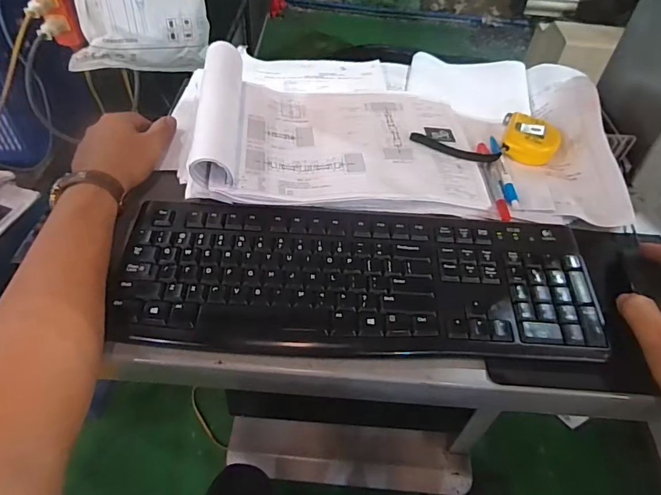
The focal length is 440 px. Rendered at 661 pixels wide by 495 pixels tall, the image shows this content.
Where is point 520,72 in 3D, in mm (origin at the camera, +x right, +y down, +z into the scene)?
(277, -256, 644)

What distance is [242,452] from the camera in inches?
46.89

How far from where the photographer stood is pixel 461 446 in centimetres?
117.4

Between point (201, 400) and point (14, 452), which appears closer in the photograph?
point (14, 452)

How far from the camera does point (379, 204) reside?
1.502ft

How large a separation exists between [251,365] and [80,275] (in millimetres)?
159

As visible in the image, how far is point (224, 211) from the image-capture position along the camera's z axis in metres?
0.44

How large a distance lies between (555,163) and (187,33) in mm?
590

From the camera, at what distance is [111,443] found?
1.19 m

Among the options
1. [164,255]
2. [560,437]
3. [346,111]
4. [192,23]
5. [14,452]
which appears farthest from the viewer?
[560,437]

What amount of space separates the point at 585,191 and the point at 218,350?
441 millimetres

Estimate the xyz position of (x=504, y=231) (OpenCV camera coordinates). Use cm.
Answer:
(17.5, -1.6, 44.4)

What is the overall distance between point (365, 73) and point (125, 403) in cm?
111.2

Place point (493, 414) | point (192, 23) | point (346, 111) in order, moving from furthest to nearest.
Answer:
point (493, 414), point (192, 23), point (346, 111)

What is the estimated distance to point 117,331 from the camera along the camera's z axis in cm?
37.4

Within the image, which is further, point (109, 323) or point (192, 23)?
point (192, 23)

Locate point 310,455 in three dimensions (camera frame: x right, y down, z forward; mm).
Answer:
(-54, 569, 1203)

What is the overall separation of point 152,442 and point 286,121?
1099 millimetres

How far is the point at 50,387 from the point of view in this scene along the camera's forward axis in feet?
1.03

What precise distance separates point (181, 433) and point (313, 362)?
44.42 inches

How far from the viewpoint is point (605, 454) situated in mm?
1274

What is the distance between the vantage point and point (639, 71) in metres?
0.56
